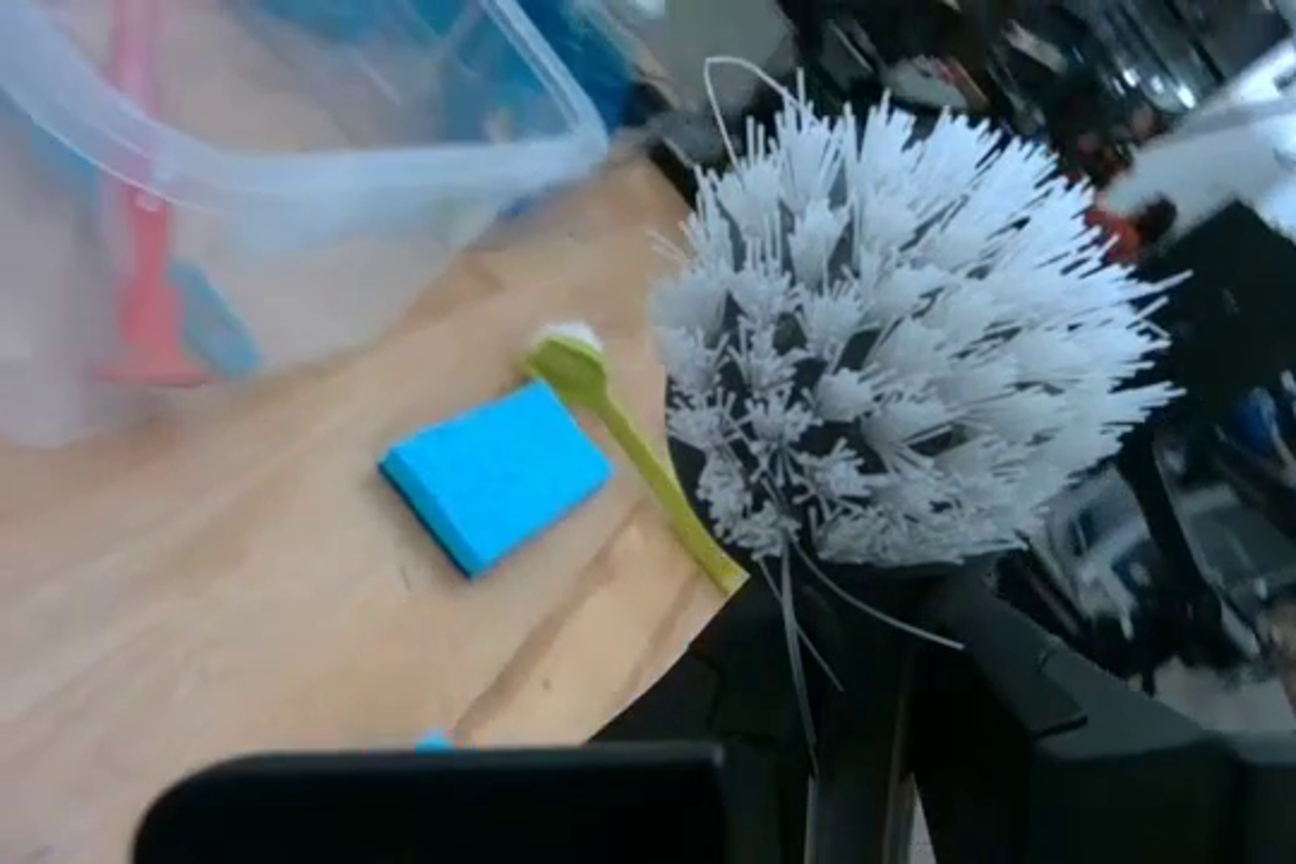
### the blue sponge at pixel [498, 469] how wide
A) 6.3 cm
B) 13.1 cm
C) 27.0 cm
A

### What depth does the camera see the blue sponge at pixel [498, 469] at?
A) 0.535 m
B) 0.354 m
B

